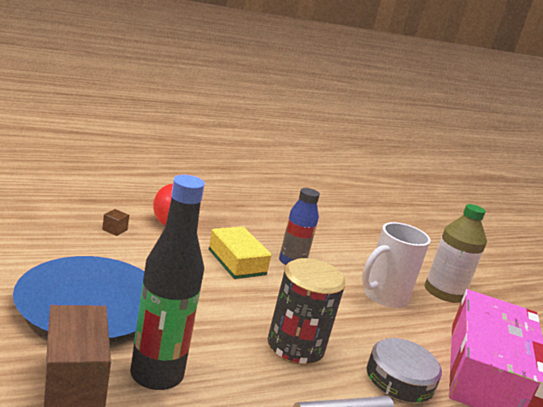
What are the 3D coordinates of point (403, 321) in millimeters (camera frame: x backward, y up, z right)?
(-874, -169, 189)

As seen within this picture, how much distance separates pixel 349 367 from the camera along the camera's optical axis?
74.9cm

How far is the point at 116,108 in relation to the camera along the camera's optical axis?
4.944ft

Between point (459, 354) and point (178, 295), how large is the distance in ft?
1.229

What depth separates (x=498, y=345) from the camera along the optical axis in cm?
74.8

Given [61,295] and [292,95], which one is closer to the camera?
[61,295]

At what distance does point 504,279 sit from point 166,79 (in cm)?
121.0

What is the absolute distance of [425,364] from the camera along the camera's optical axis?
28.69 inches

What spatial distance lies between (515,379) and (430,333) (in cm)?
16.8

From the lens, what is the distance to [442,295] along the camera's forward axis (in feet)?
3.132

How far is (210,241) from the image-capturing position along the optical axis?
937 mm

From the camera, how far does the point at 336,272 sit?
732mm

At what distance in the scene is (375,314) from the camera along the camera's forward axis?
0.876 meters

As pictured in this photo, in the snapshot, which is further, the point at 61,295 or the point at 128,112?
the point at 128,112

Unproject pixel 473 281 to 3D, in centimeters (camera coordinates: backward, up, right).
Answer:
(-104.1, -13.2, 34.4)

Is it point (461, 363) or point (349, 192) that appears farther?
point (349, 192)

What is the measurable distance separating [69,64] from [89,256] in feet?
3.809
